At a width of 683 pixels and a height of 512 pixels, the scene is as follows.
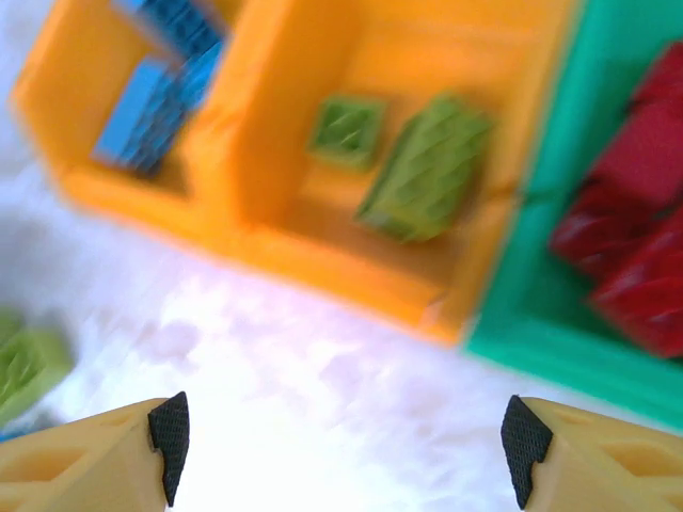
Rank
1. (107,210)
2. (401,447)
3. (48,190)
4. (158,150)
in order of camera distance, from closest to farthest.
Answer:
(401,447)
(107,210)
(158,150)
(48,190)

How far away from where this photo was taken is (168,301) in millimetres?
255

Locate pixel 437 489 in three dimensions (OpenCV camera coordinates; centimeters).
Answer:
(4.6, 11.0, 20.1)

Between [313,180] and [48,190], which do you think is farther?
[48,190]

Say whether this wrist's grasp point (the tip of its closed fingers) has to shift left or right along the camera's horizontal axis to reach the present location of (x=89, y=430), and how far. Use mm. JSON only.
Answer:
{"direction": "left", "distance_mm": 45}

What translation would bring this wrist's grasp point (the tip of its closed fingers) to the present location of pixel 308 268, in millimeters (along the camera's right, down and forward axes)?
(-16, -32, 101)

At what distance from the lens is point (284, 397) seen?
22.7cm

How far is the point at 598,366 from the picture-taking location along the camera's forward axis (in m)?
0.156

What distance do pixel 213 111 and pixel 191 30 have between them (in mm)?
113

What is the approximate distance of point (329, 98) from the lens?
223 millimetres

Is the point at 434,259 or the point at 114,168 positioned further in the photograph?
the point at 114,168

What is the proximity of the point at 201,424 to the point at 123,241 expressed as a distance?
12.7 centimetres

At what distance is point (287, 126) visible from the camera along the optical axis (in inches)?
8.17

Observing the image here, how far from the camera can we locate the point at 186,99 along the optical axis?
256 millimetres

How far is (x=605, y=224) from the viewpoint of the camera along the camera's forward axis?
0.181m

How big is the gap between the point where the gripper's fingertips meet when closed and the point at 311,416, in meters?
0.138

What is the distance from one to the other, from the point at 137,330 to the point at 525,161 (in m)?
0.233

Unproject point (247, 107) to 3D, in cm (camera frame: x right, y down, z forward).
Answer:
(-3.9, -6.4, 17.4)

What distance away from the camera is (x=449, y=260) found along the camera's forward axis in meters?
0.215

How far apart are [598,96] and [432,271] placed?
0.401ft

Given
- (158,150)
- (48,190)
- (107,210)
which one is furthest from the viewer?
(48,190)

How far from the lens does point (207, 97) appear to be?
17.7 centimetres

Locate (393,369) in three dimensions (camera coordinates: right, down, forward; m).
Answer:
(0.026, 0.056, 0.216)

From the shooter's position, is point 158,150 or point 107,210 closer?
point 107,210

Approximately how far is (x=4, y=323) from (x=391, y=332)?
245 mm

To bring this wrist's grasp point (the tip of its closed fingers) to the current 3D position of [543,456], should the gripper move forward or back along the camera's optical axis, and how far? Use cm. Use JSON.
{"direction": "back", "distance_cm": 1.7}

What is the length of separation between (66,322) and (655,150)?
33.4 centimetres
